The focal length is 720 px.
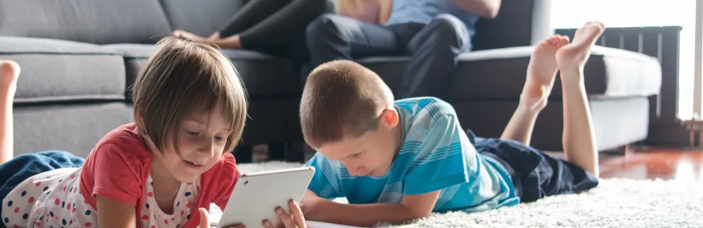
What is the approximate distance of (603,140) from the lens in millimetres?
2097

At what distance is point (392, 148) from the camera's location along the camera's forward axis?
1191 millimetres

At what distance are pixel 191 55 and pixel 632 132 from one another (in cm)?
195

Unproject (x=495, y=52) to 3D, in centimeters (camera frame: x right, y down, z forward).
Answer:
(42, -18, 210)

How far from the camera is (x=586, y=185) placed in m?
1.62

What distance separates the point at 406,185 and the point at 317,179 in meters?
0.22

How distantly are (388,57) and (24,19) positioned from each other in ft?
3.74

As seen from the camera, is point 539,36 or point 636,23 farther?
point 636,23

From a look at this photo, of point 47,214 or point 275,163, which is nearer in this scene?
point 47,214

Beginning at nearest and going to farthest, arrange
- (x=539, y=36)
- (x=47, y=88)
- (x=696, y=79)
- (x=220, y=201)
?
(x=220, y=201)
(x=47, y=88)
(x=539, y=36)
(x=696, y=79)

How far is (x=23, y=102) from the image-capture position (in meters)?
1.54

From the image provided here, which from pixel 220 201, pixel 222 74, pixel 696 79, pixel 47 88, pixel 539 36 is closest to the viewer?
pixel 222 74

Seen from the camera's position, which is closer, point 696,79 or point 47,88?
point 47,88

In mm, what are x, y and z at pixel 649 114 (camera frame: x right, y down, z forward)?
(1273, 1, 3148)

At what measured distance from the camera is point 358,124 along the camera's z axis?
1115 mm

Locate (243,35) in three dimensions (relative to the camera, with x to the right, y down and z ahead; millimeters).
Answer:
(-342, -248, 2257)

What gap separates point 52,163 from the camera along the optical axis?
1.19m

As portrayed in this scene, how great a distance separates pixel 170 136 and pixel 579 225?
27.0 inches

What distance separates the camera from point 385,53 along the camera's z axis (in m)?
2.32

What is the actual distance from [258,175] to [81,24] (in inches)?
70.1

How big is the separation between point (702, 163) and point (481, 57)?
0.94 m

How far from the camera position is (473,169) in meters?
1.31

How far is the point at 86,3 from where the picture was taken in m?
2.36
